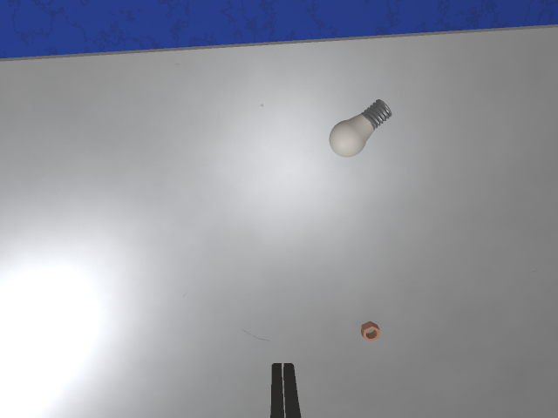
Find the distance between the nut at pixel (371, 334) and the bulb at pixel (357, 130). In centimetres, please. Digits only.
16.5
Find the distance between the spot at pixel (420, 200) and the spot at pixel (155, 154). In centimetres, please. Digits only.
18.6
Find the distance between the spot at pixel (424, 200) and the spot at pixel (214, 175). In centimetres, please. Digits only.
14.9
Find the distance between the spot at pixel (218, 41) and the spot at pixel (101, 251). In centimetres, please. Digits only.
65.2
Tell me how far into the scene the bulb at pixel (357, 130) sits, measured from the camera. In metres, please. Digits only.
0.188
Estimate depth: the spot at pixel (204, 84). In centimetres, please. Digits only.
19.6
